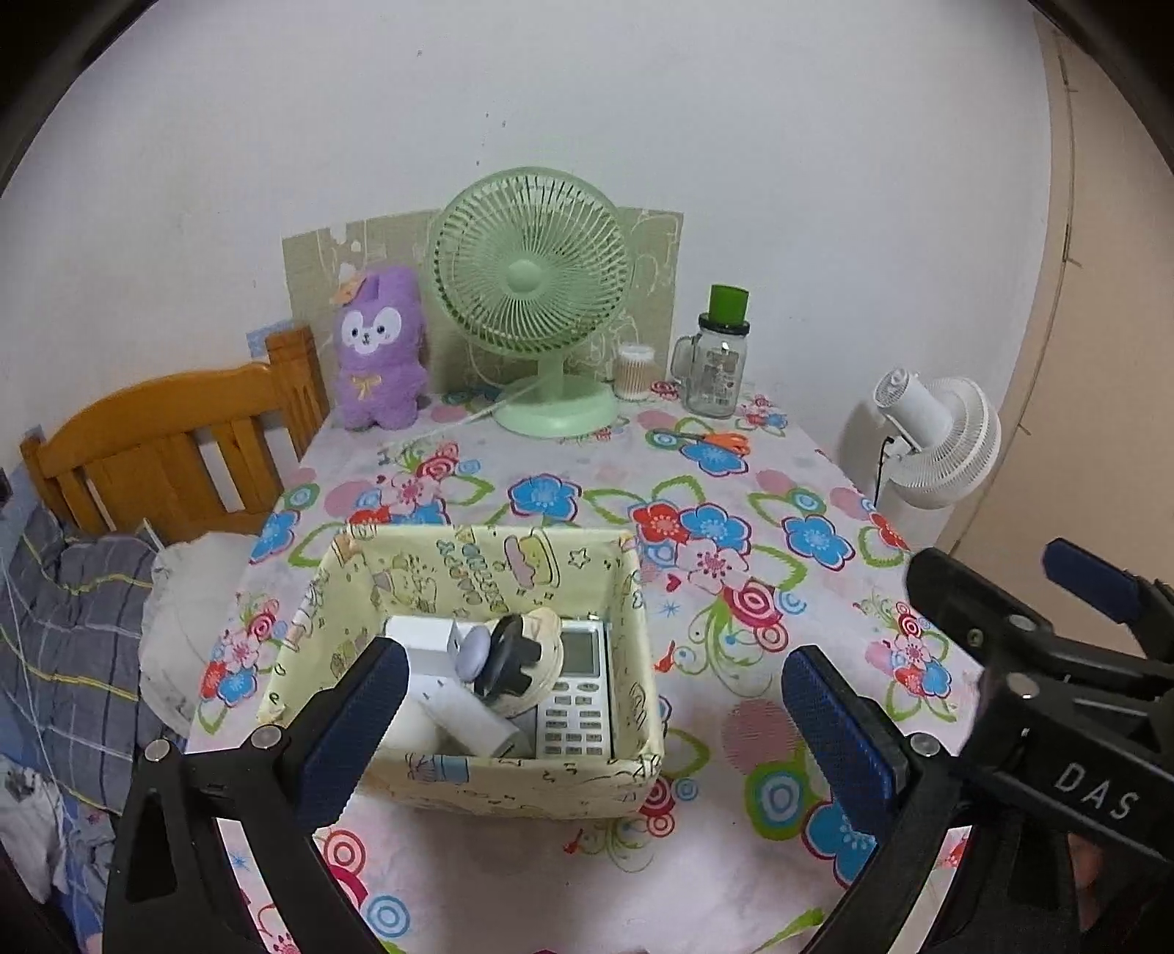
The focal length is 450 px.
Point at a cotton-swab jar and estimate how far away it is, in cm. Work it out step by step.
Pixel: (634, 370)
Edges: (613, 372), (658, 372)
Size in pixels = 658 - 613 = 45 px
True size ≈ 6.6 cm
Distance from the camera = focal length × true size / size in pixels = 450 × 6.6 / 45 = 66.0 cm
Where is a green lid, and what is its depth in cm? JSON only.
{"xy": [729, 304], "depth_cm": 53.0}
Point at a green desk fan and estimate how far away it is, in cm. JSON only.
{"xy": [536, 293], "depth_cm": 40.8}
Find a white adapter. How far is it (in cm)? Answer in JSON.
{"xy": [422, 638], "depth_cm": 27.1}
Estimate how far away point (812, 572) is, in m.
0.39
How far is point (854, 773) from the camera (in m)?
0.07
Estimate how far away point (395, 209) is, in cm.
48.0
